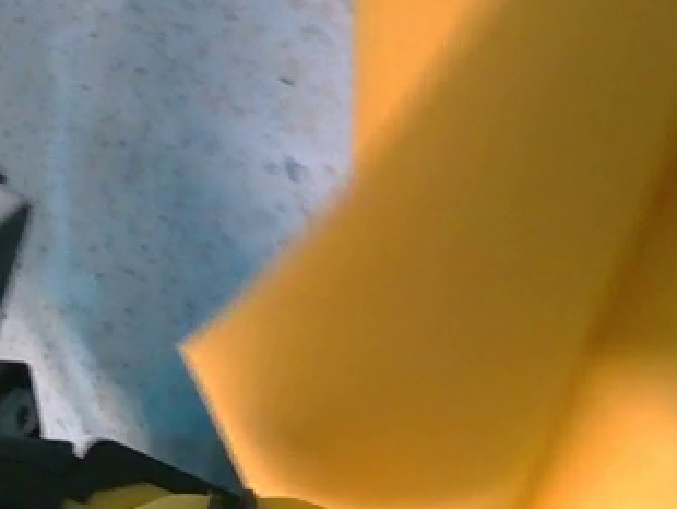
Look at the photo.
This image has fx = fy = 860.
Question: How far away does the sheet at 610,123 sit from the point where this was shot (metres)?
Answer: Around 0.098 m.

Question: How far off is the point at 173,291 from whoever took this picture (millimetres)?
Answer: Estimated at 199 mm.

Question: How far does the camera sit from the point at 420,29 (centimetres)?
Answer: Roughly 12.1 cm from the viewpoint.

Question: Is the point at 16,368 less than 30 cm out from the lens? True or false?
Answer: true

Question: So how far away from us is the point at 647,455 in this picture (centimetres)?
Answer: I'd say 11.4 cm.

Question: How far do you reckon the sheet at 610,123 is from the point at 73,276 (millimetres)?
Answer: 182 mm or so.

